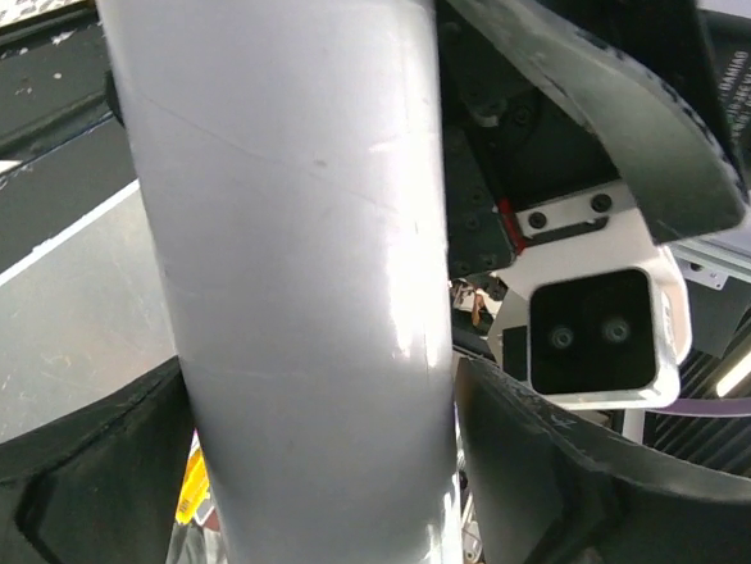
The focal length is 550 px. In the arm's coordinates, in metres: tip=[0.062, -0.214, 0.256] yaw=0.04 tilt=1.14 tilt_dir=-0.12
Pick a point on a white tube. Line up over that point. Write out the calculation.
White tube: at (276, 74)
Where the gripper would land: left of the picture
Error right in the picture ≈ 0.008 m
Error up in the picture ≈ 0.081 m
Picture right, in the arm's axes = (cos(yaw), sin(yaw)) = (cos(0.04), sin(0.04)) = (0.999, 0.040)
Picture up, in the arm's axes = (-sin(yaw), cos(yaw)) = (-0.040, 0.999)
Move = error right * picture right + error up * picture up = 0.008 * (0.999, 0.040) + 0.081 * (-0.040, 0.999) = (0.005, 0.081) m
Goal = tip + move = (0.062, -0.214) + (0.005, 0.081) = (0.067, -0.133) m
Distance to move = sqrt(0.005^2 + 0.081^2) = 0.081 m
Lined up before moving (within 0.02 m)? 0.081 >= 0.02, so no
